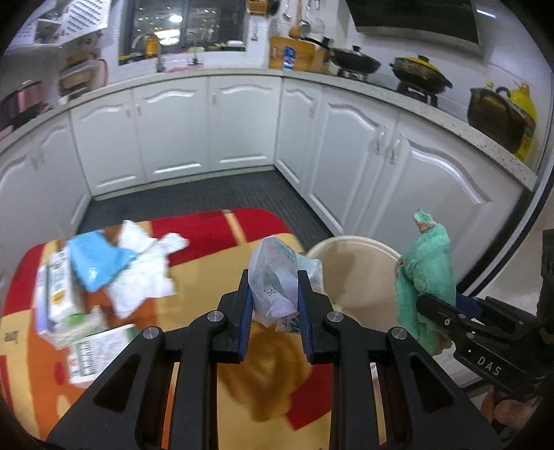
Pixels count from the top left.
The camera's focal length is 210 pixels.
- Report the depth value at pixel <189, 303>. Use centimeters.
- ~22.2 centimeters
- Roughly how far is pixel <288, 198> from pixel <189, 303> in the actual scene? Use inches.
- ~44.6 inches
